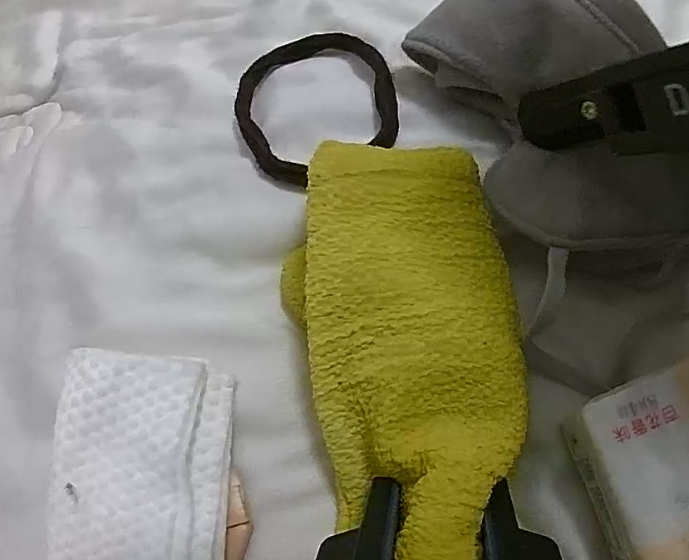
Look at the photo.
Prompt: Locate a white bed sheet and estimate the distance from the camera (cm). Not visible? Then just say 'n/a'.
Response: column 97, row 79, 20.3 centimetres

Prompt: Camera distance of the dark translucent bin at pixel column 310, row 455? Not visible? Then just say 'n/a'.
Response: n/a

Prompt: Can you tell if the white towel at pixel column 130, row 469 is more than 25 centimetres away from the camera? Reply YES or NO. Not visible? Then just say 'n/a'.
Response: NO

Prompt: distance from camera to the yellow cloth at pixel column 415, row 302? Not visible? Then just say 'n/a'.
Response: Approximately 11.5 centimetres.

